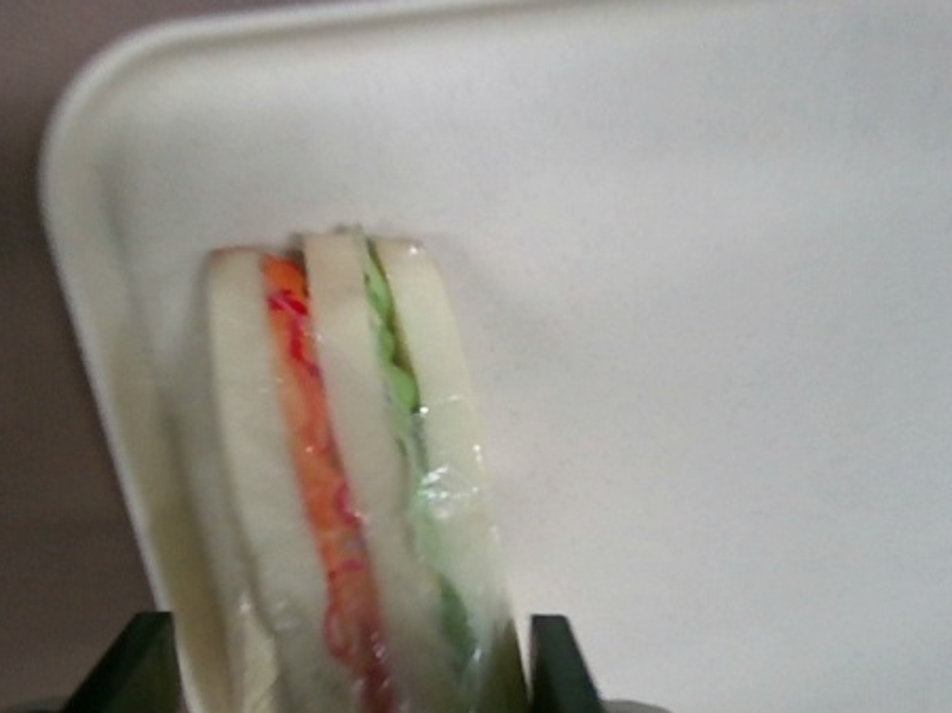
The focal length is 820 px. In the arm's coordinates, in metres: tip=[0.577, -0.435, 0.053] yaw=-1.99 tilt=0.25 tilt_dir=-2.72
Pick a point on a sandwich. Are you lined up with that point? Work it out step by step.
Sandwich: pixel (359, 560)
Spot straight below the gripper: (356, 642)
Error right in the picture ≈ -0.001 m
Error up in the picture ≈ 0.028 m
Picture right, in the arm's axes = (cos(yaw), sin(yaw)) = (cos(-1.99), sin(-1.99)) = (-0.407, -0.913)
Picture up, in the arm's axes = (-sin(yaw), cos(yaw)) = (0.913, -0.407)
Move = error right × picture right + error up × picture up = -0.001 × (-0.407, -0.913) + 0.028 × (0.913, -0.407) = (0.026, -0.010) m
New position = tip + move = (0.577, -0.435) + (0.026, -0.010) = (0.603, -0.445) m
Distance to move = √(0.026² + (-0.010)²) = 0.028 m
Lined up (within 0.02 m)? 0.028 ≥ 0.02, so no
